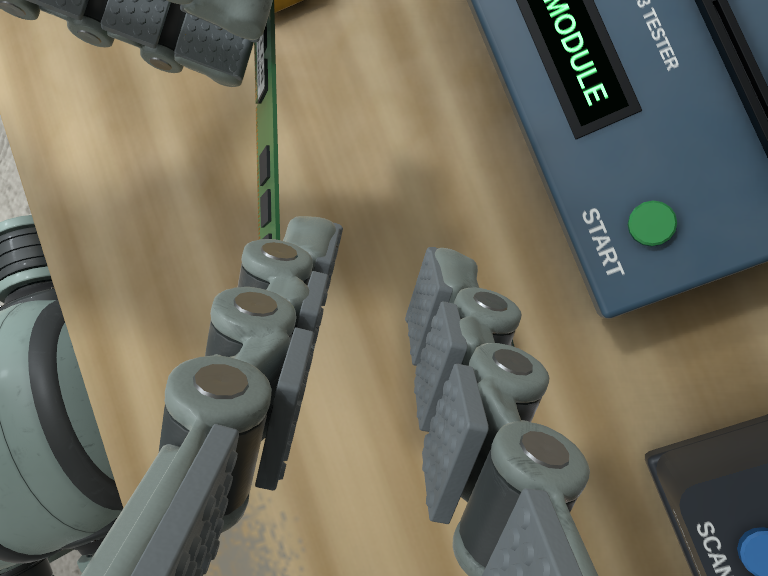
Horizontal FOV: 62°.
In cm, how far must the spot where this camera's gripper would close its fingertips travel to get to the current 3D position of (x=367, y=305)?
17.1

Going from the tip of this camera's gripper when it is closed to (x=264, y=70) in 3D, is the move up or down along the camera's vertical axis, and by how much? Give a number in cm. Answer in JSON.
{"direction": "up", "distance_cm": 7.3}

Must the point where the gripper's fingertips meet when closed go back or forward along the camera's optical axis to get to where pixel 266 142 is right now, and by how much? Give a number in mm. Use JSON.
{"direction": "forward", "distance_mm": 55}

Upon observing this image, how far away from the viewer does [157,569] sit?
0.06 m

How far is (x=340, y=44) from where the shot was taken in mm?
328

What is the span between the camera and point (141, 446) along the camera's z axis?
1.154 ft

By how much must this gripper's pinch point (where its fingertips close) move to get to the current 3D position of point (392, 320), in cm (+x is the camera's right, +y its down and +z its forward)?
(0.7, 1.2, 16.7)

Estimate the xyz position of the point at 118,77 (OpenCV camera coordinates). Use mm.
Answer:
(-151, -120, 361)

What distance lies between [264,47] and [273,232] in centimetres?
6.0

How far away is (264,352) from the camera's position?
0.10m

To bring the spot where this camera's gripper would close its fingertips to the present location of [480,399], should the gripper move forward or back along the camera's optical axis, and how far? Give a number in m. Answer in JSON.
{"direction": "back", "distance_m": 0.043}

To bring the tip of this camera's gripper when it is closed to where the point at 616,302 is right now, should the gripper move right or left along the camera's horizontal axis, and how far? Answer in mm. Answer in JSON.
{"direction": "right", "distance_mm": 97}

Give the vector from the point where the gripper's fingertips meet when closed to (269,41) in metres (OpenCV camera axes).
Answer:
(-0.033, -0.082, 0.049)

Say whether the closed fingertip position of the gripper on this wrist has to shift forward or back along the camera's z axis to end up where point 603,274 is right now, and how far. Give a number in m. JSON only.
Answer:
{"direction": "forward", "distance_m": 0.110}

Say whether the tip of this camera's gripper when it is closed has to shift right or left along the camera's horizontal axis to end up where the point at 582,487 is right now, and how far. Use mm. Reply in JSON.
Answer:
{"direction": "right", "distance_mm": 31}

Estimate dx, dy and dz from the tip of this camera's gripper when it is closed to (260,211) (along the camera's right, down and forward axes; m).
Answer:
(-0.039, -0.030, 0.061)

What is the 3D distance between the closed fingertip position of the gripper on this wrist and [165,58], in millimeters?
132

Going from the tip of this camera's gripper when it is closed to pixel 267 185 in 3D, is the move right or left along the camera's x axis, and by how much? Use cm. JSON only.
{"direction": "left", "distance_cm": 3.5}
